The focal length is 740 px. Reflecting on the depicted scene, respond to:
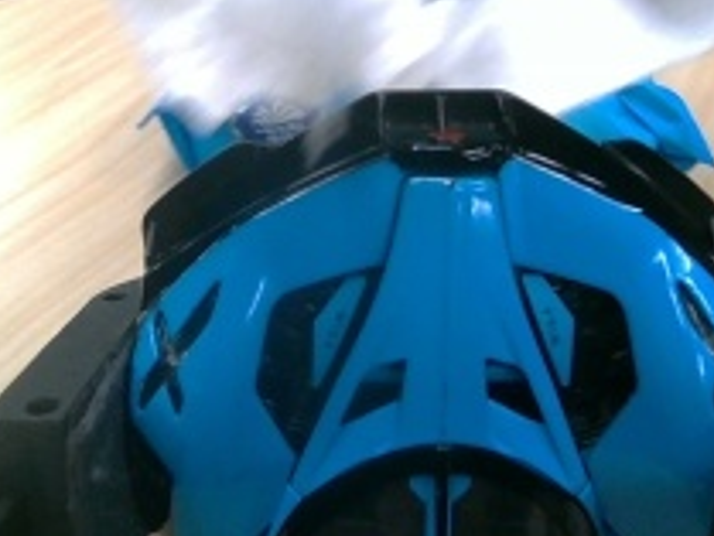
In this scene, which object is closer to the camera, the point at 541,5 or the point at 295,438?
the point at 295,438

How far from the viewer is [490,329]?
66 mm

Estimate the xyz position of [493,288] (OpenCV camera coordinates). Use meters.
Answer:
(0.012, 0.002, 0.066)

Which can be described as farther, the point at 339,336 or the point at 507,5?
the point at 507,5

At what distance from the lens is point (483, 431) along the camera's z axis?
0.066 m

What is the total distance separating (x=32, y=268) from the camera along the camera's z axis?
27.0 cm

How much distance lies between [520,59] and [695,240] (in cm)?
5.3

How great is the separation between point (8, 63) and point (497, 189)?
0.347 m

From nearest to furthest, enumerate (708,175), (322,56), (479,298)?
(479,298)
(322,56)
(708,175)

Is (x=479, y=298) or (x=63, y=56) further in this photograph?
(x=63, y=56)

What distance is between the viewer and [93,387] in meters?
0.074

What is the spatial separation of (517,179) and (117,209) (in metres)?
0.252

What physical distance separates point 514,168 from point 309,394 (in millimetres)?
28

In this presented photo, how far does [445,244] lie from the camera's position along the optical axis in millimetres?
66

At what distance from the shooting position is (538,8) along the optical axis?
11.7cm

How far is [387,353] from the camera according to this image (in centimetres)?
6.7

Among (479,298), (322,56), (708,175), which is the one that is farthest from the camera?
(708,175)

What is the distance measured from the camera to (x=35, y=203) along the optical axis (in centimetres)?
29.2

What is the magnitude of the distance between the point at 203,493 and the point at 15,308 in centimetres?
21.2

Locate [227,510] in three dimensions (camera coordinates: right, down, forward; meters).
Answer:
(-0.013, 0.024, 0.072)

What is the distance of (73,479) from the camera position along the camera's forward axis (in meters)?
0.068

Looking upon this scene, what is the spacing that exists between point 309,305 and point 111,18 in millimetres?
365

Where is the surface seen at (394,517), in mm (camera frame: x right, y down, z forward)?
(3, 23, 68)
